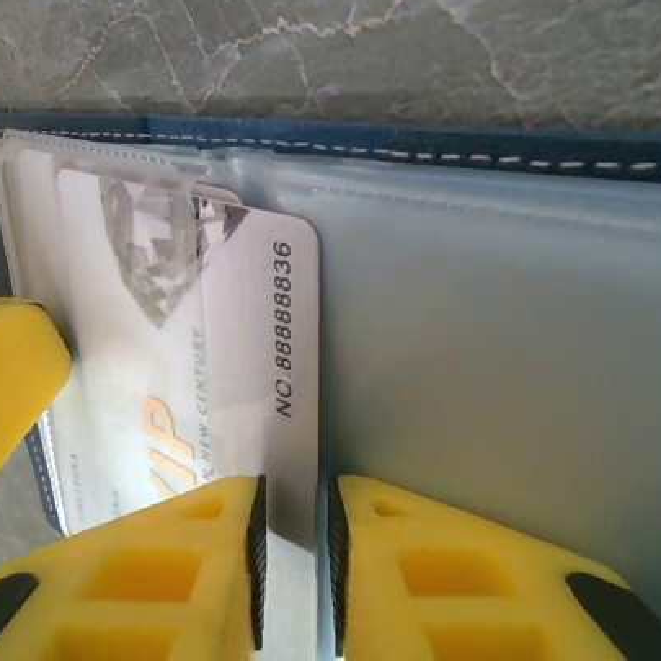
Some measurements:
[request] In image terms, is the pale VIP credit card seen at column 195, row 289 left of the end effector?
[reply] Yep
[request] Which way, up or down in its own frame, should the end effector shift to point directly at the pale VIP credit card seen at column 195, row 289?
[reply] Up
